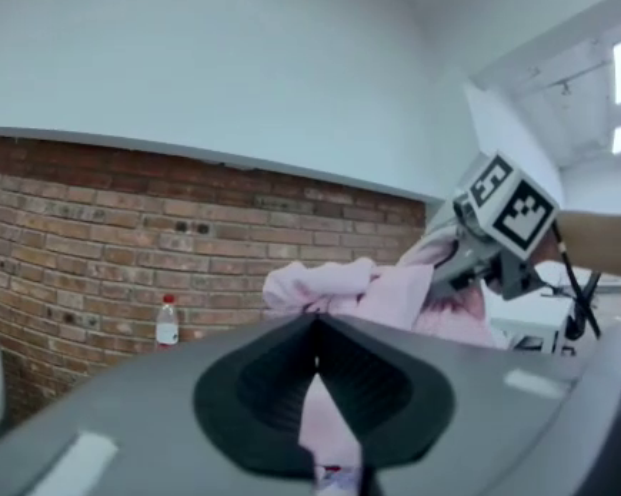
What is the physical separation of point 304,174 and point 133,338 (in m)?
0.816

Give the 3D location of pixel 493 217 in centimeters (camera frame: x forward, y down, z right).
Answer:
(15.9, -2.1, 16.5)

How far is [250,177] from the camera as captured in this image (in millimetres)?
732

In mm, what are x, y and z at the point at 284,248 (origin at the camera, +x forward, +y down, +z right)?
(795, 4, -94)

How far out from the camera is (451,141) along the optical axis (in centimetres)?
89.7

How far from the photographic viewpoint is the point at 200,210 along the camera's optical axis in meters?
0.671

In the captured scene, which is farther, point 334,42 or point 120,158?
point 334,42

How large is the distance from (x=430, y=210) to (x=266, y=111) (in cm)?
96.2

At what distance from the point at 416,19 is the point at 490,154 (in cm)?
131.6

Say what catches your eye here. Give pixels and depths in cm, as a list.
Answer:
- pink garment (350, 287): 23.1 cm

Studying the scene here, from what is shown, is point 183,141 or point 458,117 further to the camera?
point 458,117

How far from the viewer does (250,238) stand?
2.438 ft

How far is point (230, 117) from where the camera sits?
0.563 metres

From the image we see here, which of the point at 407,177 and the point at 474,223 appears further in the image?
the point at 407,177

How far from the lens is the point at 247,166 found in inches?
26.61

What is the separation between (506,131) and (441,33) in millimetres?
1301

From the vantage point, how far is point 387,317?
208 millimetres

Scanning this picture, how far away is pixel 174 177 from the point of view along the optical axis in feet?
2.059
